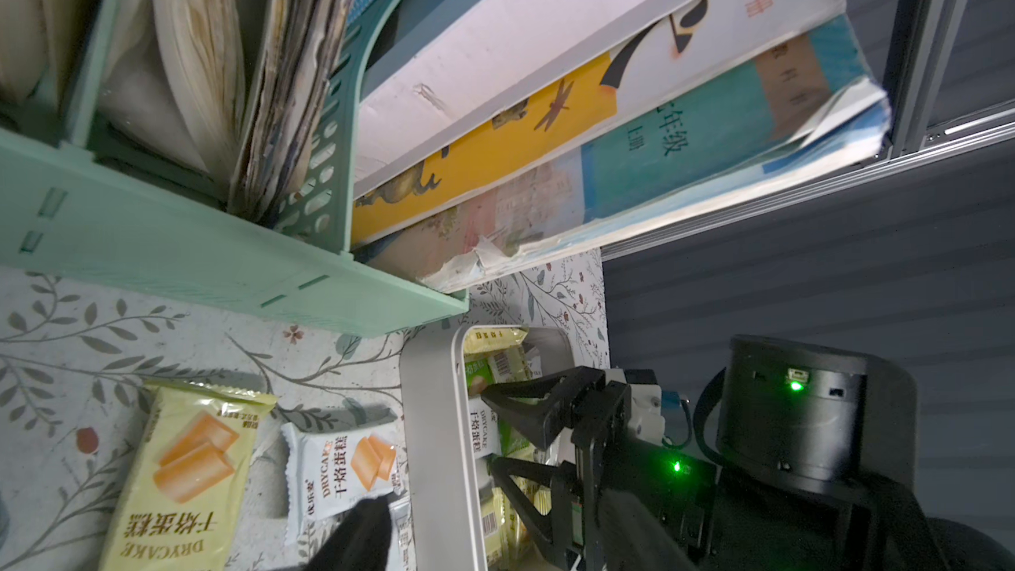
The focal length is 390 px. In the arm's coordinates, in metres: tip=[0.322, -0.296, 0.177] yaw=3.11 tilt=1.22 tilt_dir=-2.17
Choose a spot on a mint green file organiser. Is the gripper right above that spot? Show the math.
Mint green file organiser: pixel (177, 247)
Spot straight below the gripper: (213, 506)
Offset right in the picture ≈ -0.054 m
Offset up in the picture ≈ 0.078 m
Picture right, in the arm's axes = (cos(yaw), sin(yaw)) = (cos(3.11), sin(3.11)) = (-1.000, 0.032)
Picture up, in the arm's axes = (-sin(yaw), cos(yaw)) = (-0.032, -1.000)
Move = offset right × picture right + offset up × picture up = -0.054 × (-1.000, 0.032) + 0.078 × (-0.032, -1.000) = (0.052, -0.080) m
New position = tip + move = (0.322, -0.296) + (0.052, -0.080) = (0.374, -0.376) m
Distance to move = √(0.052² + (-0.080)²) = 0.095 m
Lined up (within 0.02 m)? 0.095 ≥ 0.02, so no
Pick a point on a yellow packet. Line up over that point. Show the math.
Yellow packet: pixel (177, 488)
Spot straight below the gripper: (213, 506)
Offset right in the picture ≈ -0.015 m
Offset up in the picture ≈ 0.007 m
Picture right, in the arm's axes = (cos(yaw), sin(yaw)) = (cos(3.11), sin(3.11)) = (-1.000, 0.032)
Picture up, in the arm's axes = (-sin(yaw), cos(yaw)) = (-0.032, -1.000)
Move = offset right × picture right + offset up × picture up = -0.015 × (-1.000, 0.032) + 0.007 × (-0.032, -1.000) = (0.015, -0.007) m
New position = tip + move = (0.322, -0.296) + (0.015, -0.007) = (0.337, -0.303) m
Distance to move = √(0.015² + (-0.007)²) = 0.017 m
Lined up before moving (within 0.02 m)? 0.017 < 0.02, so yes
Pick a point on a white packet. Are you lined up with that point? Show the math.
White packet: pixel (346, 470)
Spot straight below the gripper: (213, 506)
Offset right in the picture ≈ 0.063 m
Offset up in the picture ≈ 0.016 m
Picture right, in the arm's axes = (cos(yaw), sin(yaw)) = (cos(3.11), sin(3.11)) = (-1.000, 0.032)
Picture up, in the arm's axes = (-sin(yaw), cos(yaw)) = (-0.032, -1.000)
Move = offset right × picture right + offset up × picture up = 0.063 × (-1.000, 0.032) + 0.016 × (-0.032, -1.000) = (-0.064, -0.014) m
New position = tip + move = (0.322, -0.296) + (-0.064, -0.014) = (0.258, -0.310) m
Distance to move = √((-0.064)² + (-0.014)²) = 0.066 m
Lined up (within 0.02 m)? 0.066 ≥ 0.02, so no
